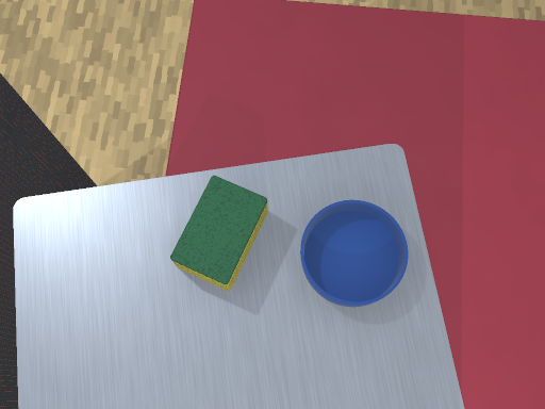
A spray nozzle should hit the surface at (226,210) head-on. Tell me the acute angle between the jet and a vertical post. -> 0°.
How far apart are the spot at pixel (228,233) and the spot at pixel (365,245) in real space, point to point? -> 13.0 centimetres.
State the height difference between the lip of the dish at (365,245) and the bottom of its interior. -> 2.2 centimetres.
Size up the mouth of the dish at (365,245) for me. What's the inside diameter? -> 9.0 centimetres.
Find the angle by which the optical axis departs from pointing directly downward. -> 17°.
